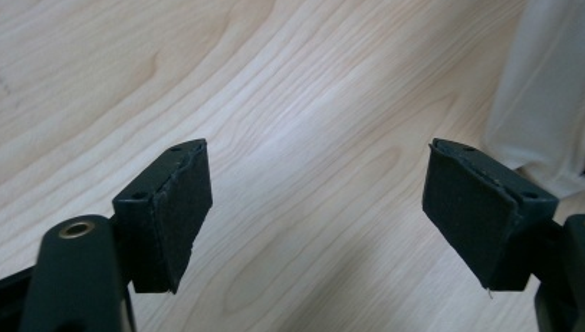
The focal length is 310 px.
Q1. Judging from the image, how far is the surface at column 302, row 224 from the surface at column 424, row 111?
1) 0.173 m 2) 0.090 m 3) 0.047 m 4) 0.333 m
A1. 2)

Q2. Does the camera see the surface at column 74, row 16 at a greater distance than the surface at column 302, row 224?
1) Yes 2) No
A2. 1)

Q3. If I'm looking through this camera, how far away is the surface at column 270, row 59?
1) 0.552 m 2) 0.313 m 3) 0.178 m
A3. 3)

Q4. Tell me if the surface at column 424, row 111 is beyond 0.08 m from the camera.
1) No 2) Yes
A4. 2)

Q5. Distance between the surface at column 273, row 49 and the surface at column 289, row 240 please
1) 0.307 m 2) 0.066 m 3) 0.184 m 4) 0.110 m
A5. 4)

Q6. Looking at this photo, what's the depth of the surface at column 273, row 49?
1) 0.181 m 2) 0.088 m
A6. 1)

Q7. Work out how far the surface at column 390, row 170 is from the camera's viewpoint.
1) 0.072 m 2) 0.151 m 3) 0.034 m
A7. 2)

